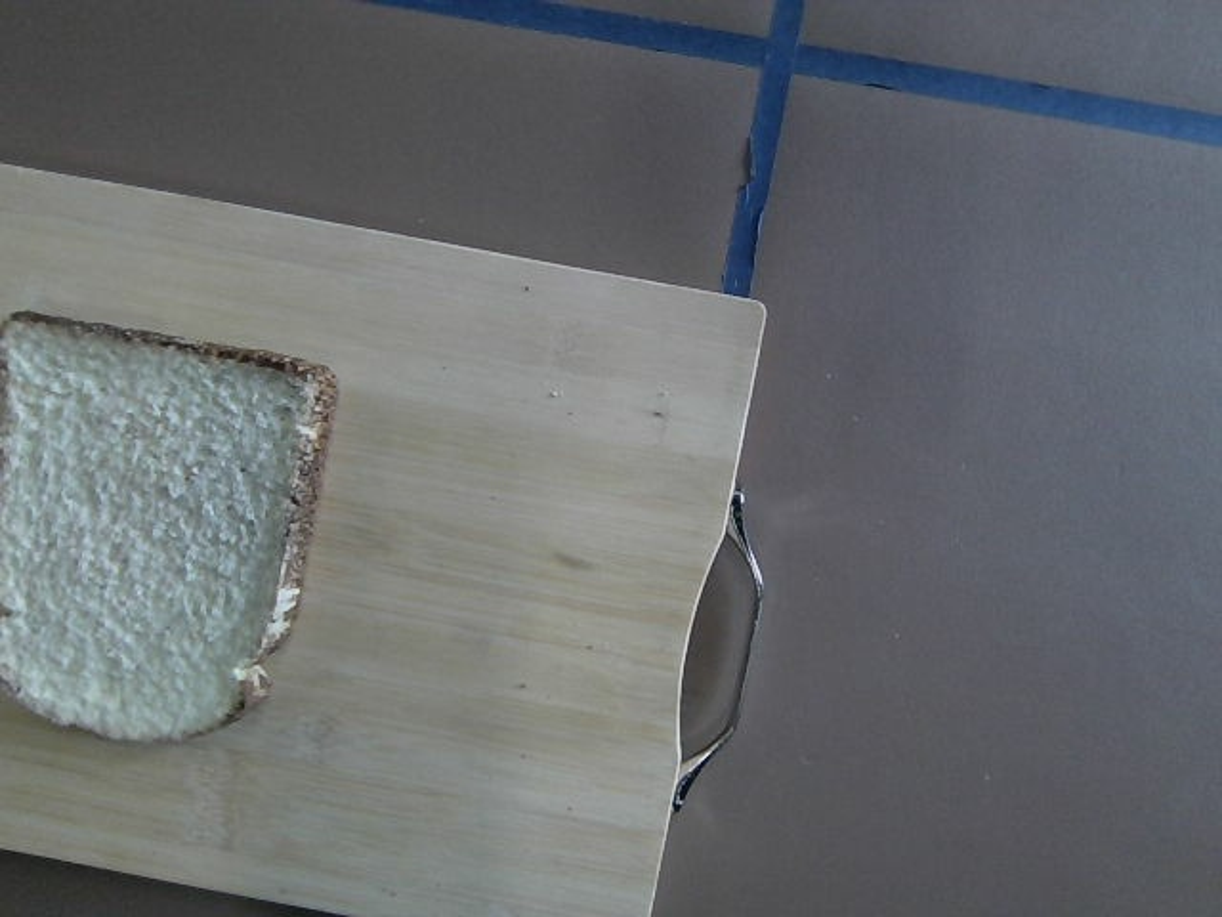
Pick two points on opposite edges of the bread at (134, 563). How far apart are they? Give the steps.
True size ~ 14.5 cm
Endpoints: (106, 737), (172, 339)
Size in pixels = sqrt((172 - 106)**2 + (737 - 339)**2) = 403 px
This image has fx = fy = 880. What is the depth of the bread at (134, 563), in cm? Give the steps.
Depth = focal length * true size / size in pixels = 880 * 14.5 / 403 = 31.7 cm
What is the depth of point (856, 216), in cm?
31.1
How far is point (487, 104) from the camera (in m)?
0.312
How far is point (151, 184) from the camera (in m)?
0.316
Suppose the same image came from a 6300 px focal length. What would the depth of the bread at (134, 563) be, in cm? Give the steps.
Depth = focal length * true size / size in pixels = 6300 * 14.5 / 403 = 226.7 cm
